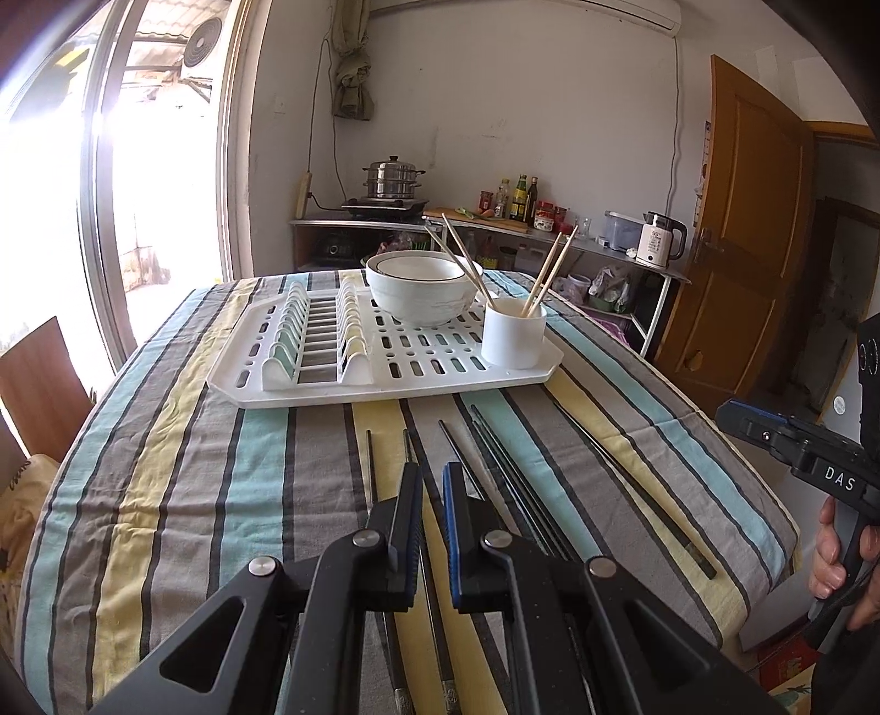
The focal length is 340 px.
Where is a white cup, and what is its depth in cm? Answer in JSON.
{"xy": [511, 339], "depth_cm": 34.2}
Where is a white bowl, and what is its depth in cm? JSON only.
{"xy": [417, 301], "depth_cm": 38.8}
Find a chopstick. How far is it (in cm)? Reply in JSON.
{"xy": [386, 621], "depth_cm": 15.0}
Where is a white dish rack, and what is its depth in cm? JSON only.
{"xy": [301, 346], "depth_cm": 36.8}
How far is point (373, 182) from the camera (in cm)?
137.3
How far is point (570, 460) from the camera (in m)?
0.27
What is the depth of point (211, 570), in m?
0.15
